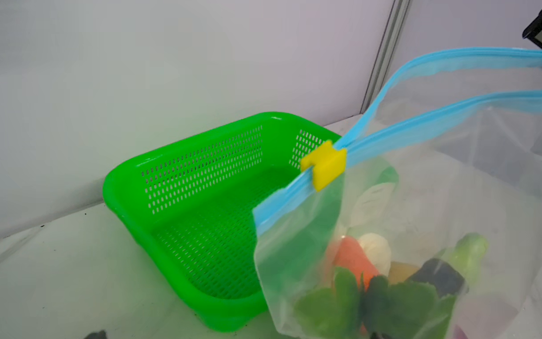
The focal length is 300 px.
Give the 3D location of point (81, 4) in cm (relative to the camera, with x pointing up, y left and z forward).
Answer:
(19.1, 23.5, 35.6)

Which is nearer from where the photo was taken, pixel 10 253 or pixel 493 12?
pixel 10 253

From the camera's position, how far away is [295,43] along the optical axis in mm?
625

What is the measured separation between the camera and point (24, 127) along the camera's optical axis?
367 mm

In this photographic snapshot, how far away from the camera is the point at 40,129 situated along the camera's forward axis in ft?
1.246

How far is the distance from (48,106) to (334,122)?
673 millimetres

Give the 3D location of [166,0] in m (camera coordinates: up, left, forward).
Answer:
(0.223, 0.150, 0.421)

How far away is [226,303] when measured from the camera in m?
0.254

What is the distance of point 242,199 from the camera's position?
1.677ft

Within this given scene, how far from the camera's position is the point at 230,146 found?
513 mm

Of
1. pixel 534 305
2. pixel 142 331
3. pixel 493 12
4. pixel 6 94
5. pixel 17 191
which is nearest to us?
pixel 142 331

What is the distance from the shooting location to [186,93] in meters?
0.504

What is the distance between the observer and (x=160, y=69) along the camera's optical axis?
45.7cm

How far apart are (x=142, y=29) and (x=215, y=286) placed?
345mm

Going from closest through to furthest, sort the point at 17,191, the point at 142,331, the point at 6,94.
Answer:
the point at 142,331 → the point at 6,94 → the point at 17,191

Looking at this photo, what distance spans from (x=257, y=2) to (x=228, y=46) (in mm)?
86

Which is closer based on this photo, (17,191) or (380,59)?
(17,191)

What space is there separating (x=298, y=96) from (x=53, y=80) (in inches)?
18.89

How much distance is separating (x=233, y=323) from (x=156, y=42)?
373 mm

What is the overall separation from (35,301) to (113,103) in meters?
0.262

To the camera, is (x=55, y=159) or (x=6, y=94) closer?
(x=6, y=94)

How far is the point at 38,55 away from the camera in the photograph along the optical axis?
348mm

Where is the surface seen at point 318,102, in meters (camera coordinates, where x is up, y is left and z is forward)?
(0.154, -0.112, 0.763)
